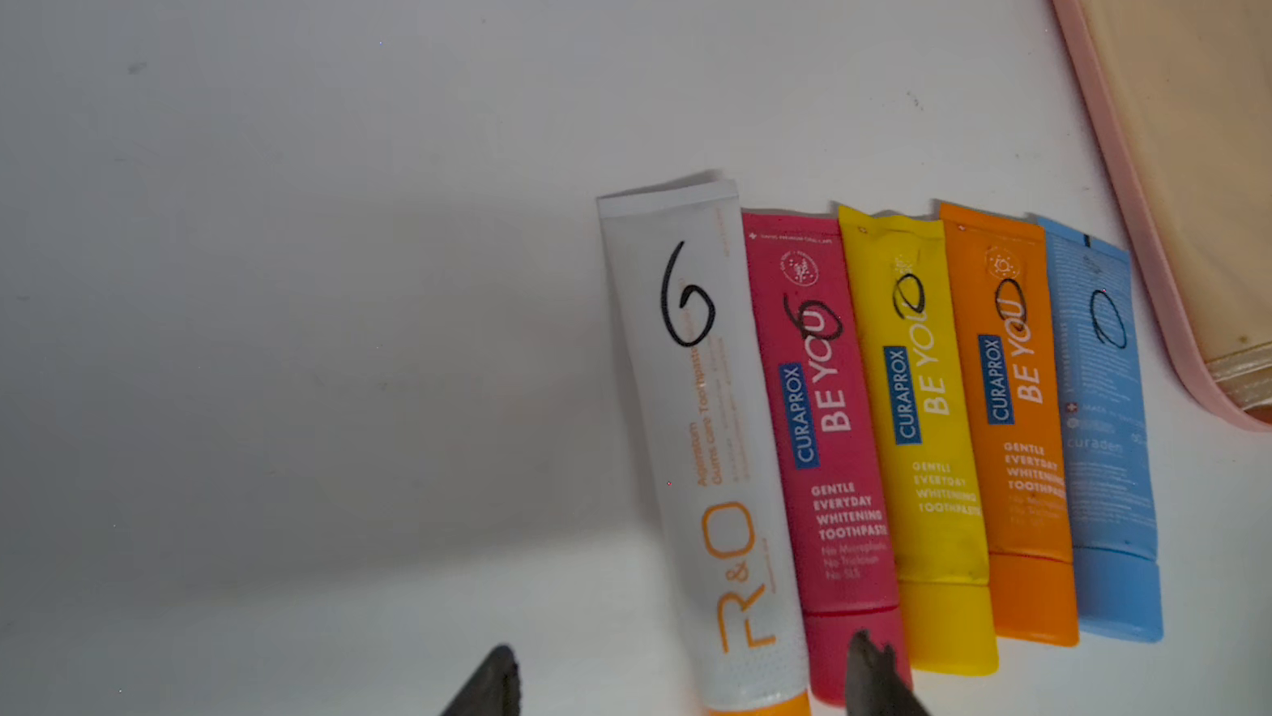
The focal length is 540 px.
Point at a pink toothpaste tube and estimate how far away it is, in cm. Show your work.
Position in the image: (821, 415)
Opposite edges: (790, 215), (854, 634)
Apparent size = √((854 - 790)² + (634 - 215)²) = 424 px
True size ≈ 13.3 cm
Depth = focal length × true size / apparent size = 540 × 13.3 / 424 = 16.9 cm
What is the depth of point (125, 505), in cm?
14.5
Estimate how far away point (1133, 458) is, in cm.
18.6
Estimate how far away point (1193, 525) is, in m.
0.214
